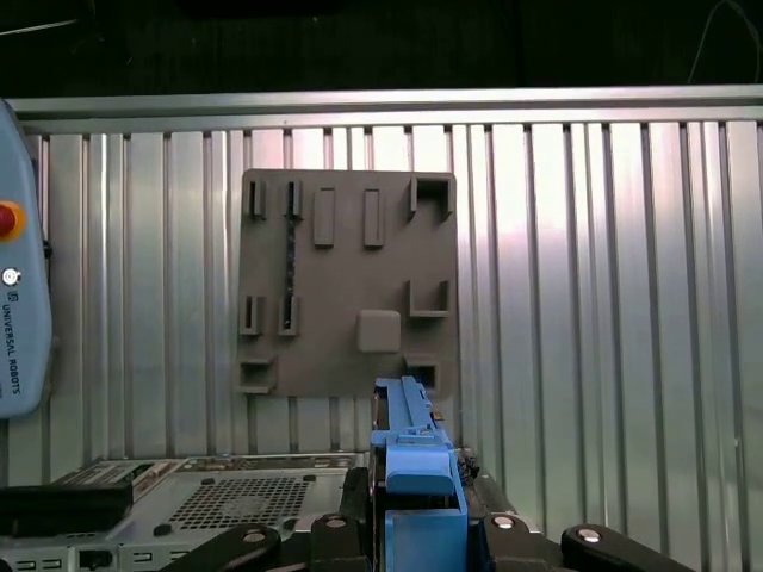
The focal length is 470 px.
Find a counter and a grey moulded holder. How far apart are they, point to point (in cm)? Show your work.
Counter: at (572, 299), depth ≈ 46.2 cm
Grey moulded holder: at (346, 274), depth ≈ 44.7 cm
Difference across the image ≈ 22.3 cm
Depth difference = 46.2 − 44.7 = 1.5 cm
Straight-line distance = √(difference across the image² + depth difference²) = √(22.3² + 1.5²) = 22.4 cm
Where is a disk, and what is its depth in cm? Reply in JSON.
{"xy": [413, 446], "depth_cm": 13.8}
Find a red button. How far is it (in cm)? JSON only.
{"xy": [8, 221], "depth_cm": 40.3}
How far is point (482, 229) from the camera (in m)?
0.463
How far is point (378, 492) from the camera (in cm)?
12.8
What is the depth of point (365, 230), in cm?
44.2
